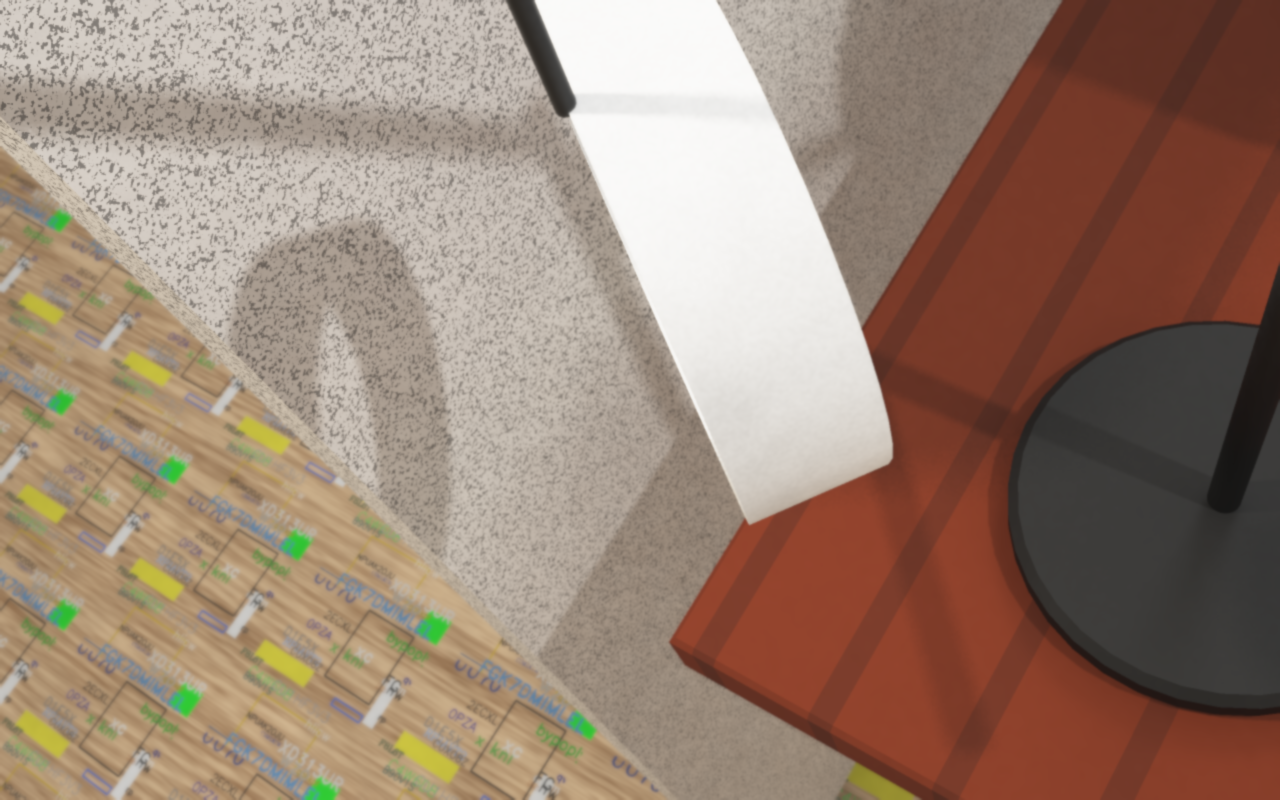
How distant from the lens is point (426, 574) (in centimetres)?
149.9

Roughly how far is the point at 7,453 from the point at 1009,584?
153.2 centimetres

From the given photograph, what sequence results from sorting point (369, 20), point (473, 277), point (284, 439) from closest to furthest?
point (369, 20)
point (473, 277)
point (284, 439)

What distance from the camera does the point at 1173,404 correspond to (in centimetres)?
43.1

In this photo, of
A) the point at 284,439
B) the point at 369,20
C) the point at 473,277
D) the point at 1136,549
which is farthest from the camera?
the point at 284,439

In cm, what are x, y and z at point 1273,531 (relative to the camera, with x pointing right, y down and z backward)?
(18.1, 3.8, -40.7)

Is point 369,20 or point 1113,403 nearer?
point 369,20

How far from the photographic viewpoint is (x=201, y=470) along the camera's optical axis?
162.3cm

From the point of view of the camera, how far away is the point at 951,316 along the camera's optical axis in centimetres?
47.7

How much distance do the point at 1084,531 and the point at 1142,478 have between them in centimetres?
2.4

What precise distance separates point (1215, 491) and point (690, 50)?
0.277m

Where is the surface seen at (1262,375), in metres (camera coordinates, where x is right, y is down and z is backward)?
(0.148, -0.006, -0.339)

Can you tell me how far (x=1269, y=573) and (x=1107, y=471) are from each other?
0.173ft

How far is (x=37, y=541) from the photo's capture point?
1.630 meters

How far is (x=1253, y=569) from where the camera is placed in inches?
15.90

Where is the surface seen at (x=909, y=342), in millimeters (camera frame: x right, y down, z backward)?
(90, -19, -476)

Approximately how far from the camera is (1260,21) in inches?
19.74

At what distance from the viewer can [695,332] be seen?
187 millimetres

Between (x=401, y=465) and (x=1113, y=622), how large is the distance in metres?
0.226

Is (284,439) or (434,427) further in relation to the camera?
(284,439)

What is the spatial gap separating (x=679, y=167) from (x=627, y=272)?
1.187ft

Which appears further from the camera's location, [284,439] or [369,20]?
[284,439]

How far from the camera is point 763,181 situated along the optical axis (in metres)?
0.184
